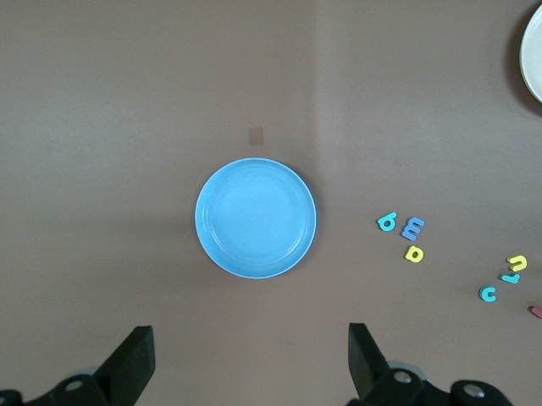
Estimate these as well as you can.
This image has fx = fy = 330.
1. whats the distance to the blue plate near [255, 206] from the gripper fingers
39.0 centimetres
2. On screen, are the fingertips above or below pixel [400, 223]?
below
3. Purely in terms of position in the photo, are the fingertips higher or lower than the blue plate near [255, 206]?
lower
